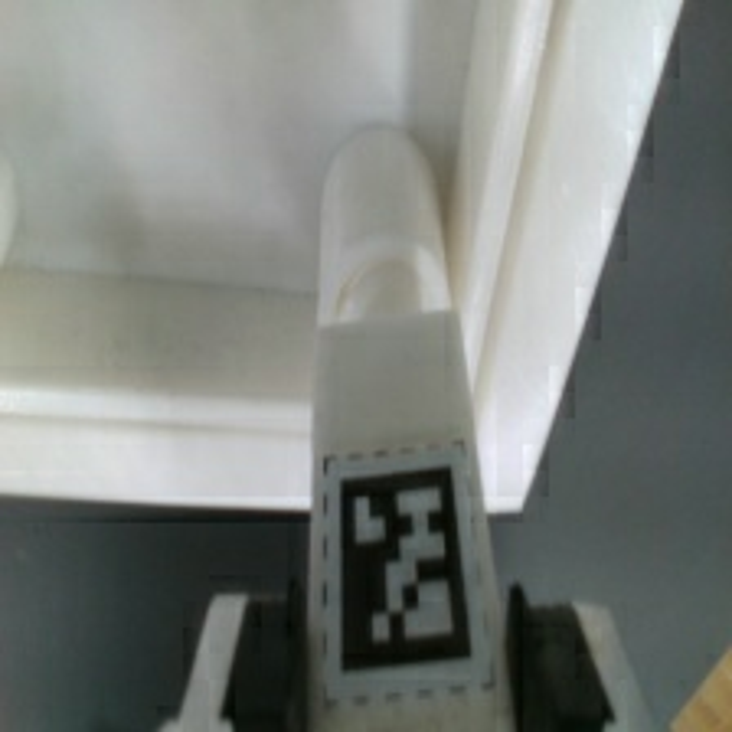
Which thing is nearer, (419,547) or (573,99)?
(419,547)

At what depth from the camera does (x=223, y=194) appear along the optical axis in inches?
5.58

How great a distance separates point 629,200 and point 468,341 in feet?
0.192

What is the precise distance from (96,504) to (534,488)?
6.89 inches

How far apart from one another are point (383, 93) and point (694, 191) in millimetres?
93

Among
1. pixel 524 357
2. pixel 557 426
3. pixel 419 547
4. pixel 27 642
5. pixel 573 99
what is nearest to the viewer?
pixel 419 547

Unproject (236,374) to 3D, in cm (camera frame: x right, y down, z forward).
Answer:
(-3.7, 0.2, 14.4)

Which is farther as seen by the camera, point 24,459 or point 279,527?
point 279,527

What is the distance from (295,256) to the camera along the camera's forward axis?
15.1 centimetres

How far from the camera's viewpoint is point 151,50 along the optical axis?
12.4cm

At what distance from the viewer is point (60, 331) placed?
144 millimetres

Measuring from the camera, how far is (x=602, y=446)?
0.197m

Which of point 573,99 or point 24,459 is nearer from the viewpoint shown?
point 573,99

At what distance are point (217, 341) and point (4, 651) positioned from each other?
196 mm

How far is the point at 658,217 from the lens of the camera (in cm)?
15.3

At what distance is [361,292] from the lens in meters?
0.123

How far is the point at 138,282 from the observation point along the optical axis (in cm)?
15.3

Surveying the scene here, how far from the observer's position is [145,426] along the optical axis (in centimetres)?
14.3

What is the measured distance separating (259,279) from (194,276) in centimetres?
1.9

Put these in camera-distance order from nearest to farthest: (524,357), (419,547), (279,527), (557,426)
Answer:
(419,547)
(524,357)
(557,426)
(279,527)

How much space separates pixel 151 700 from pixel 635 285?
0.264m

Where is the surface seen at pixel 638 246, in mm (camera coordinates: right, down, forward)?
(81, -19, 157)

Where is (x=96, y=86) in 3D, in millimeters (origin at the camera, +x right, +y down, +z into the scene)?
(-68, -38, 128)
